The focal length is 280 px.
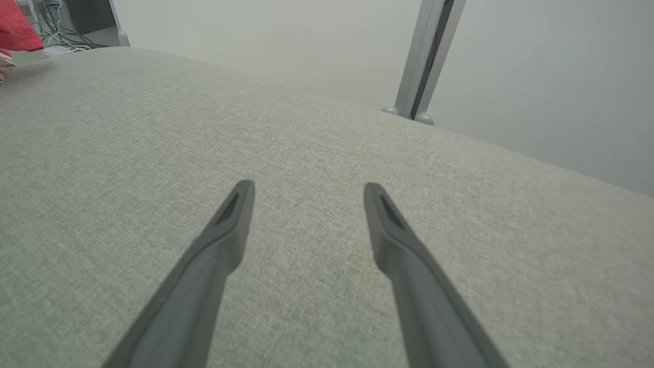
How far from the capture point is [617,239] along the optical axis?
183 millimetres

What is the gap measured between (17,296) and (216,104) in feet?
0.680

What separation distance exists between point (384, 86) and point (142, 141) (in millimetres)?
474

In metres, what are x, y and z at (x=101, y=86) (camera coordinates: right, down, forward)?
(-0.252, -0.109, 0.287)

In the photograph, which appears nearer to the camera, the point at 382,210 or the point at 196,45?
the point at 382,210

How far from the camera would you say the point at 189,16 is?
0.706 m

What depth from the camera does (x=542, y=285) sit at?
0.147 meters

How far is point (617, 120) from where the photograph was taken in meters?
0.431

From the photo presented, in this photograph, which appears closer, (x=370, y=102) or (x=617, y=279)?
(x=617, y=279)

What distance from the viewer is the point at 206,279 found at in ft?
0.219

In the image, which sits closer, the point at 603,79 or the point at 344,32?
the point at 603,79

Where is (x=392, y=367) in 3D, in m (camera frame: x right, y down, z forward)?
(0.025, 0.072, 0.111)

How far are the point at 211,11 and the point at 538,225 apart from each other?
2.600 feet

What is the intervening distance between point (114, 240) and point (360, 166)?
16.0cm

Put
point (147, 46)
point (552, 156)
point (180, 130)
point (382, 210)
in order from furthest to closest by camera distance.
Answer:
point (147, 46)
point (552, 156)
point (180, 130)
point (382, 210)

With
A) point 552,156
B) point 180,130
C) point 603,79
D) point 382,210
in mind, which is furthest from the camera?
point 552,156

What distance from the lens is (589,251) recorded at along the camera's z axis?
17.0cm

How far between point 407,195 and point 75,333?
18.6 cm

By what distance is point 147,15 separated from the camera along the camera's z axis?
783 mm

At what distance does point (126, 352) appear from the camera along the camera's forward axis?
51 mm

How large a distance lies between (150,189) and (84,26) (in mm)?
2104

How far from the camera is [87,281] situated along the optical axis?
12.2 centimetres

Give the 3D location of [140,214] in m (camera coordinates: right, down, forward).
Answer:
(-0.108, 0.018, 0.153)
